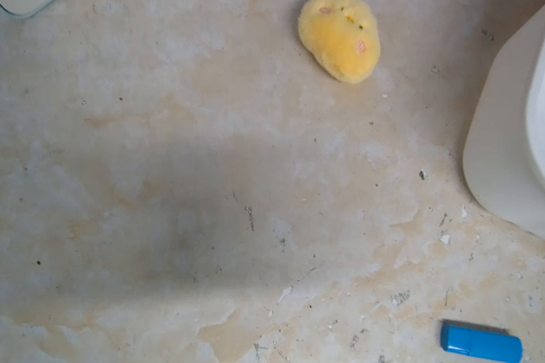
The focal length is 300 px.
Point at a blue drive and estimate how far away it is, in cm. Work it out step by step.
Location: (477, 343)
Opposite edges: (440, 337), (522, 352)
Span in pixels = √((522 − 440)² + (352 − 337)²) = 83 px
True span ≈ 5.4 cm
Distance from the camera = focal length × true span / span in pixels = 300 × 5.4 / 83 = 19.5 cm
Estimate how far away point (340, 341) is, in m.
0.20
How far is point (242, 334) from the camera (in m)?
0.20
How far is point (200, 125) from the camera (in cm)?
21.9
